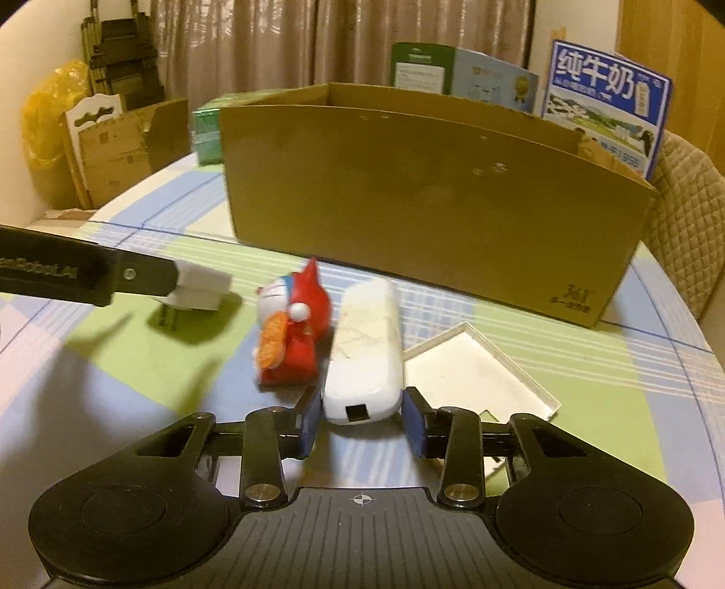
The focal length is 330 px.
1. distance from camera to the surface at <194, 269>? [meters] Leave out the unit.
0.182
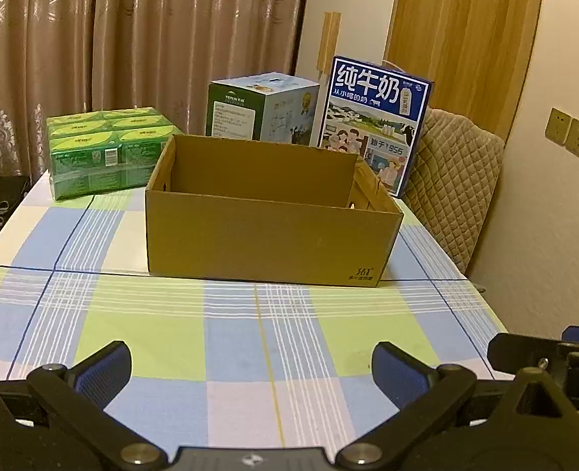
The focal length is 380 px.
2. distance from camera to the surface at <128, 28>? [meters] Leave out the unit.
1.293
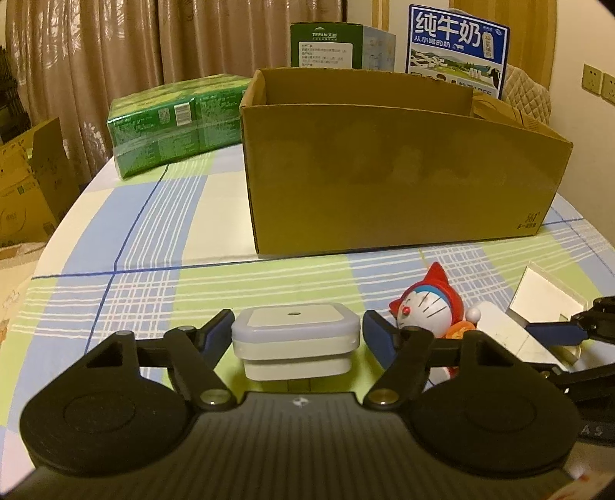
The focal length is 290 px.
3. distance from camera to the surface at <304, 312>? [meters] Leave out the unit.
0.134
